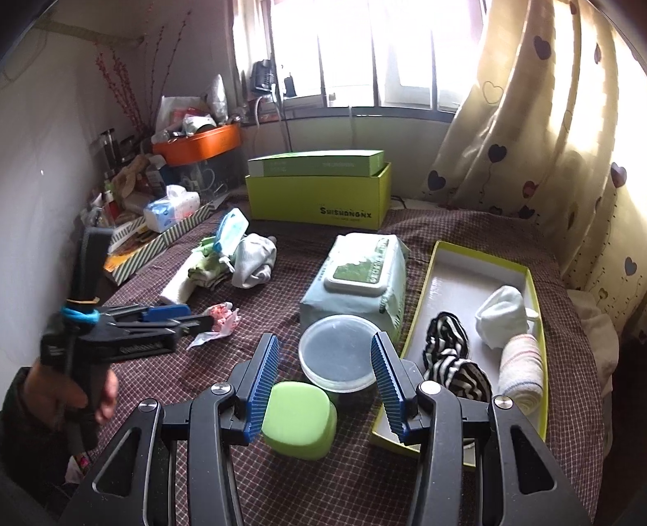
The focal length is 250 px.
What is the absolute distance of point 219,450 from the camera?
0.159ft

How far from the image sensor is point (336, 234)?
17.40 inches

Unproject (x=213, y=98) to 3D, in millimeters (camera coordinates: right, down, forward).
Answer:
(-338, -513, 616)

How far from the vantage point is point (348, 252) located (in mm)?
282

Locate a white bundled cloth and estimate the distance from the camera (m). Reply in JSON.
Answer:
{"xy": [502, 315], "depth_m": 0.213}

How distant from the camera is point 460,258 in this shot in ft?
1.07

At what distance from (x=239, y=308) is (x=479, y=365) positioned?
0.978 ft

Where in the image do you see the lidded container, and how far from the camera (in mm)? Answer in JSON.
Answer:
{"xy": [338, 352], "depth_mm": 189}

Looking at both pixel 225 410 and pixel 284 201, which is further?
pixel 284 201

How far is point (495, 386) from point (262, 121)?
0.80m

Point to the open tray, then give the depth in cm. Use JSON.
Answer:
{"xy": [468, 265], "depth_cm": 32.3}

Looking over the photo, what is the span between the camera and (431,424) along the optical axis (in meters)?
0.06

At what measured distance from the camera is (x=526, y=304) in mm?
256

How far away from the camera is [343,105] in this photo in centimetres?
56.5

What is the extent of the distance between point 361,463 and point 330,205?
39.4 centimetres

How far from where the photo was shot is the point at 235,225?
369 millimetres

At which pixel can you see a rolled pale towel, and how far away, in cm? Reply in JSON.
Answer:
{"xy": [521, 373], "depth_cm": 15.1}

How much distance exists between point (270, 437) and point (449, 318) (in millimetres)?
194

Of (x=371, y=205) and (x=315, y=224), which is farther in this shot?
(x=315, y=224)

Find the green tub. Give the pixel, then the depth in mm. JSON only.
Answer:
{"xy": [301, 418], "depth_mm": 147}

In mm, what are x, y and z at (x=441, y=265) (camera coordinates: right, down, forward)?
(169, 3, 338)

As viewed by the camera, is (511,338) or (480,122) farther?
(480,122)
